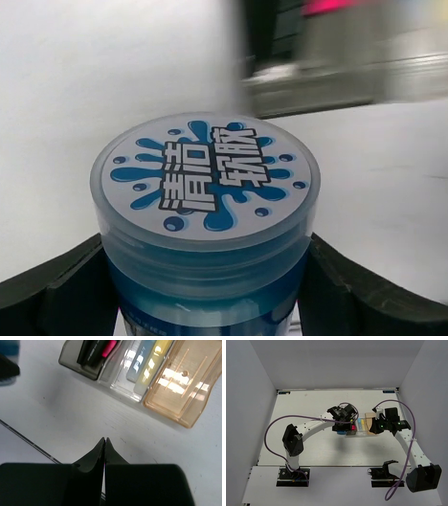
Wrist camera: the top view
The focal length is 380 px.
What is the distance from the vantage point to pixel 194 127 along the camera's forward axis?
123 mm

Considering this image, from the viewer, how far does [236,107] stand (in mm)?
260

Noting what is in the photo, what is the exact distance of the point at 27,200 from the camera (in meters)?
0.275

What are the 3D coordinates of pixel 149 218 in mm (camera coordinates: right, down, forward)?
(-18, 12, 89)

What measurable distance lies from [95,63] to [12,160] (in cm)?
9.3

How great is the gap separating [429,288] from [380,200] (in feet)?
0.388

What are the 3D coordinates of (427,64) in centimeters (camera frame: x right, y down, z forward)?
(13.8, -7.0, 25.7)

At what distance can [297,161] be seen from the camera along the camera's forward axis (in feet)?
0.365

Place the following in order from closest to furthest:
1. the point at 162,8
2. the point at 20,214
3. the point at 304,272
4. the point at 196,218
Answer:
1. the point at 196,218
2. the point at 304,272
3. the point at 162,8
4. the point at 20,214

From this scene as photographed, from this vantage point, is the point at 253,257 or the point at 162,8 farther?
the point at 162,8

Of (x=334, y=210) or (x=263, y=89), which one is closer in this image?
(x=263, y=89)

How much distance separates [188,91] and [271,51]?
6.0 cm

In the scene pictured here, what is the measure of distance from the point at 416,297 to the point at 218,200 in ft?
0.162

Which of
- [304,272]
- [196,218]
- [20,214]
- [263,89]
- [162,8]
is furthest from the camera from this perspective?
[20,214]

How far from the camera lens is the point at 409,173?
29.1 cm

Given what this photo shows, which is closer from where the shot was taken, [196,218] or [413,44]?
[196,218]

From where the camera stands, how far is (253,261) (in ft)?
0.299

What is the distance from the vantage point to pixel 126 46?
238mm

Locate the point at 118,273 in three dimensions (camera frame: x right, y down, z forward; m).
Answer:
(-0.030, 0.029, 0.103)

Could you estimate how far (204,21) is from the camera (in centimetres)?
23.6

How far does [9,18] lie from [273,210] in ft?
0.713

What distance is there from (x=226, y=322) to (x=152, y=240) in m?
0.034

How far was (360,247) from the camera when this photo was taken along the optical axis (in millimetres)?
316
